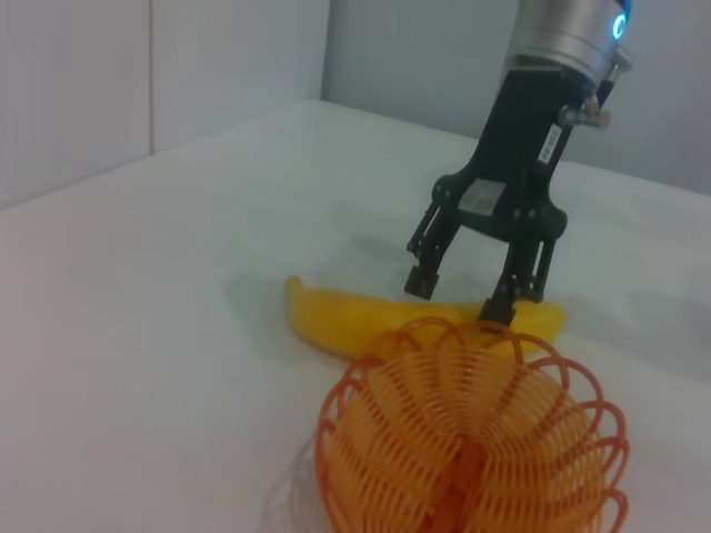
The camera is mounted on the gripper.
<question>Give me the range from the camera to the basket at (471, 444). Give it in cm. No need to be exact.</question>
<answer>34 cm</answer>
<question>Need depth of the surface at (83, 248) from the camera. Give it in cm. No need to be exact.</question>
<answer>48 cm</answer>
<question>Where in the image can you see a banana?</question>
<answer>(344, 320)</answer>
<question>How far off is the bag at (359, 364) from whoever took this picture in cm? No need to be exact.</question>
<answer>I can't tell, because I don't see any bag.</answer>
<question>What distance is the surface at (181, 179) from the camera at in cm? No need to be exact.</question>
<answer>62 cm</answer>
